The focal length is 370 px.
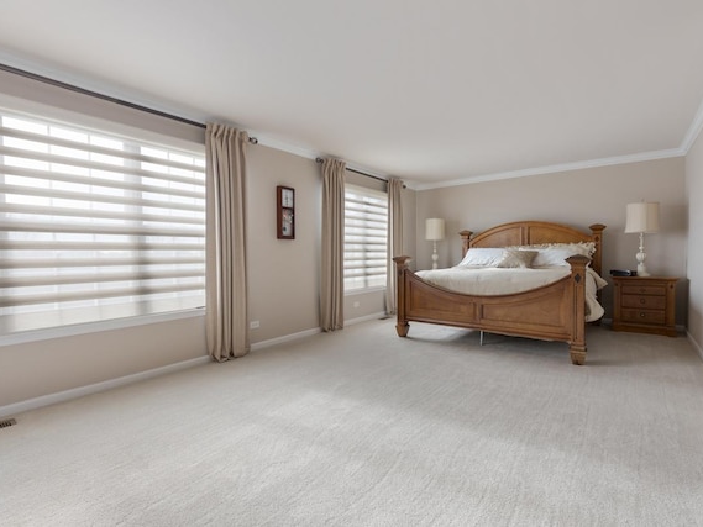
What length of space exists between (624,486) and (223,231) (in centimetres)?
352

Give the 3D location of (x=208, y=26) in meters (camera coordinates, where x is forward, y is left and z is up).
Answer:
(2.22, 0.85, 1.40)

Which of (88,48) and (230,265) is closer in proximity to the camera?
(88,48)

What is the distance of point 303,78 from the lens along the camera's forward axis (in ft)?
9.42

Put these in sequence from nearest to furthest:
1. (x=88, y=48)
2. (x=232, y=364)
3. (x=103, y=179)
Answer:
(x=88, y=48)
(x=103, y=179)
(x=232, y=364)

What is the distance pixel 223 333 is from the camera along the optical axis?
3765mm

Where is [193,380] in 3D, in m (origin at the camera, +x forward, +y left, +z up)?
(3.21, 1.35, -1.00)

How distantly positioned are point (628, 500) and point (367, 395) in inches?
64.5

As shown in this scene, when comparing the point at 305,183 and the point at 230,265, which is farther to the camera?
the point at 305,183

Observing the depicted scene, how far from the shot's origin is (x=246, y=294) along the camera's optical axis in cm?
398

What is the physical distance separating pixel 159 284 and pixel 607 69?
4027 millimetres

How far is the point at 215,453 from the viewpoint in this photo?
2038 millimetres

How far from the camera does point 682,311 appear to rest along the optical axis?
15.2ft

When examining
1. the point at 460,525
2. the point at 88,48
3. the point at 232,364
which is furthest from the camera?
the point at 232,364

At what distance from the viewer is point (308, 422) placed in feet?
7.80

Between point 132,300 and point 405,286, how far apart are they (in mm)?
2957

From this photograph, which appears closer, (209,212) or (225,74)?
(225,74)

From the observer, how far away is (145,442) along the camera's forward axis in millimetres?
2170

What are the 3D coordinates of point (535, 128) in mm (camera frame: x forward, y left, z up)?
(3949, -1984, 1449)

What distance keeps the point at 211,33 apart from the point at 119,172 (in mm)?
1504

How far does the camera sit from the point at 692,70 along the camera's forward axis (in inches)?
106

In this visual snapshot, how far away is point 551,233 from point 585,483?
15.0 ft

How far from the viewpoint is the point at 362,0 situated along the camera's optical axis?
6.48 ft
